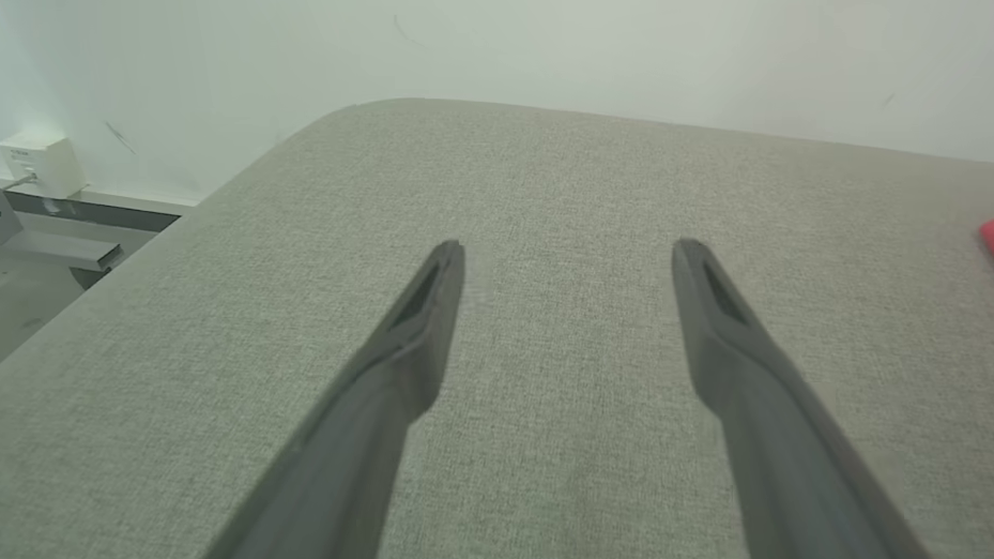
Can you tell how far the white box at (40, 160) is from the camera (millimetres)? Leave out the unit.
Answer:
722
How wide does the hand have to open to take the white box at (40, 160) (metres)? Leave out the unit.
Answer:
0.092
